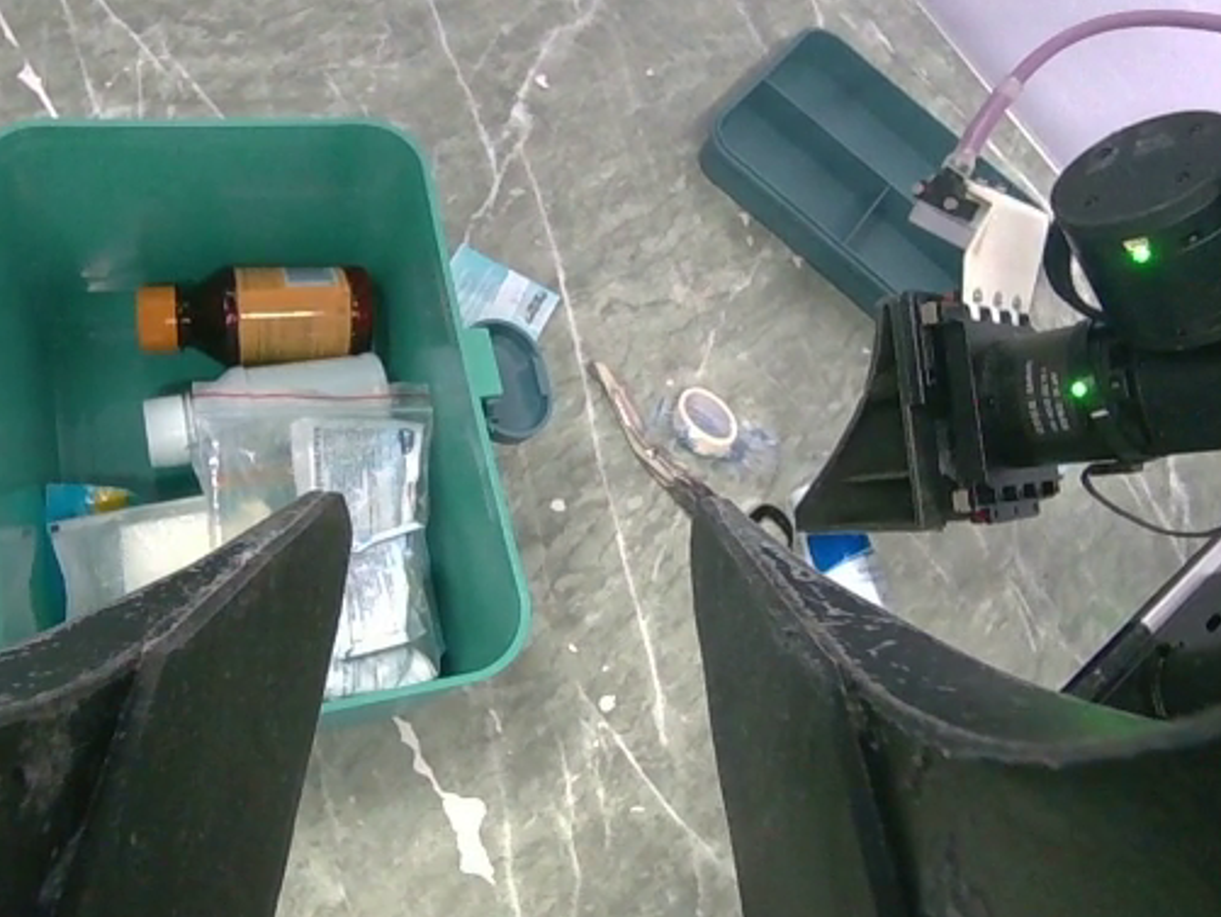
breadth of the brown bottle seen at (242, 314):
1.6 inches
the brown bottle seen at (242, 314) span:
3.9 inches
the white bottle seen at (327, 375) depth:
16.1 inches
